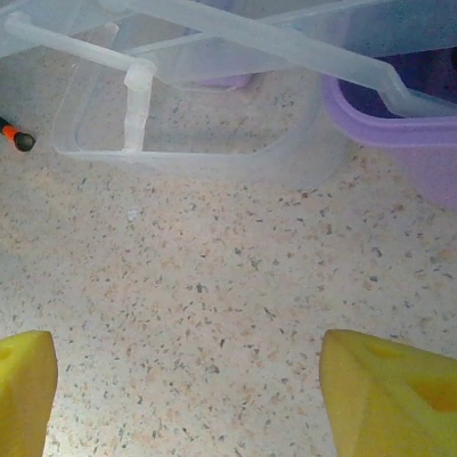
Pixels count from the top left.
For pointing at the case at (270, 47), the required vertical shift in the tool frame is up.
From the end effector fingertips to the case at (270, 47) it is 7.8 cm.
